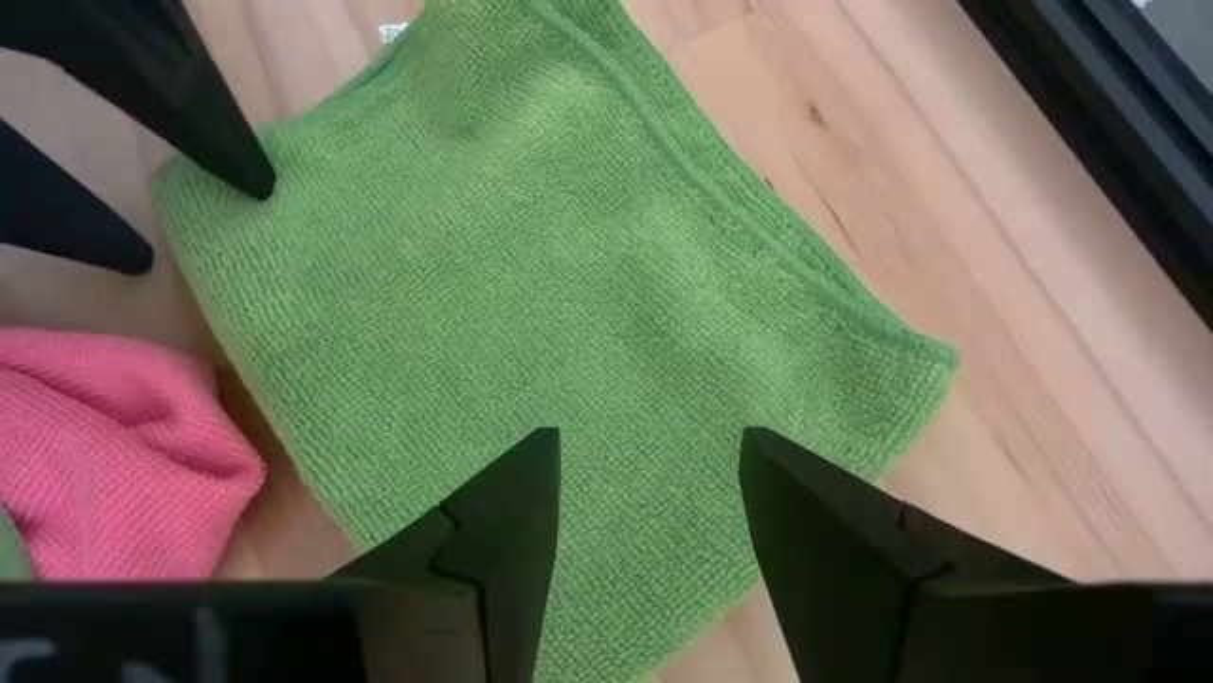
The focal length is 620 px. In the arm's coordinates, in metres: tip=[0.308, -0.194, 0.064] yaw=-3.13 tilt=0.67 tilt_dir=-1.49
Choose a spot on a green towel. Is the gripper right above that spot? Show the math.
Green towel: at (520, 264)
Going straight down, the gripper lands at: (650, 484)
Error right in the image ≈ -0.040 m
Error up in the image ≈ 0.067 m
Image right, in the arm's axes = (cos(yaw), sin(yaw)) = (cos(-3.13), sin(-3.13)) = (-1.000, -0.012)
Image up, in the arm's axes = (-sin(yaw), cos(yaw)) = (0.012, -1.000)
Move = error right · image right + error up · image up = -0.040 · (-1.000, -0.012) + 0.067 · (0.012, -1.000) = (0.041, -0.067) m
New position = tip + move = (0.308, -0.194) + (0.041, -0.067) = (0.349, -0.261) m
Length of the move = √(0.041² + (-0.067)²) = 0.079 m
Lined up (within 0.02 m)? 0.079 ≥ 0.02, so no
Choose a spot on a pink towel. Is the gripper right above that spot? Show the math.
Pink towel: at (133, 471)
Going straight down, the gripper lands at: (650, 484)
Error right in the image ≈ -0.132 m
Error up in the image ≈ 0.001 m
Image right, in the arm's axes = (cos(yaw), sin(yaw)) = (cos(-3.13), sin(-3.13)) = (-1.000, -0.012)
Image up, in the arm's axes = (-sin(yaw), cos(yaw)) = (0.012, -1.000)
Move = error right · image right + error up · image up = -0.132 · (-1.000, -0.012) + 0.001 · (0.012, -1.000) = (0.132, 0.001) m
New position = tip + move = (0.308, -0.194) + (0.132, 0.001) = (0.440, -0.193) m
Length of the move = √(0.132² + 0.001²) = 0.132 m
Lined up (within 0.02 m)? 0.132 ≥ 0.02, so no
